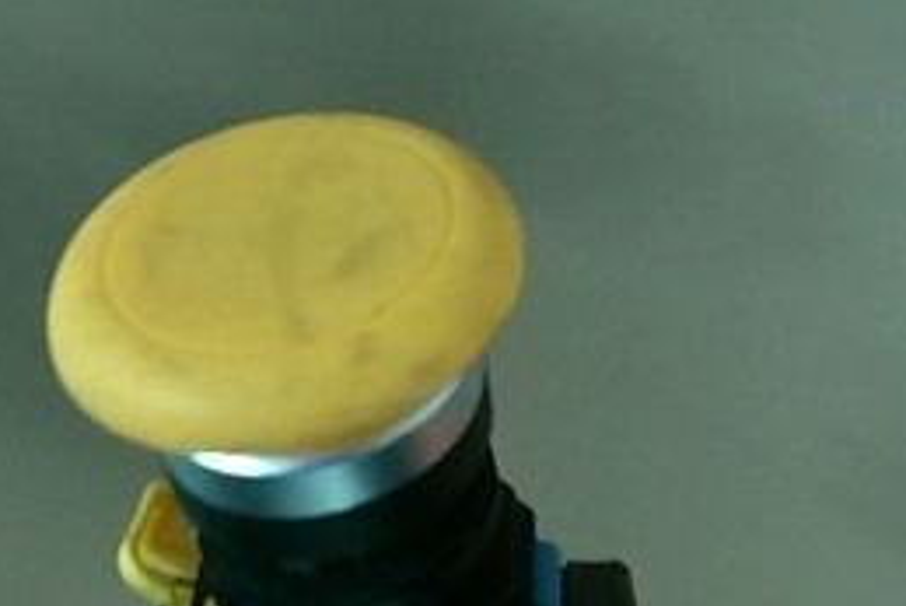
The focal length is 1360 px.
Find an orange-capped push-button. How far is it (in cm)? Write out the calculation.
Pixel: (299, 271)
Endpoints: (54, 283), (519, 283)
Apparent size = 519 − 54 = 465 px
Actual size ≈ 4.0 cm
Depth = focal length × actual size ÷ apparent size = 1360 × 4.0 ÷ 465 = 11.7 cm
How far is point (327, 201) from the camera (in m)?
0.12
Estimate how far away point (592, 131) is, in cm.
28.0
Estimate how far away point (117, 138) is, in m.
0.32
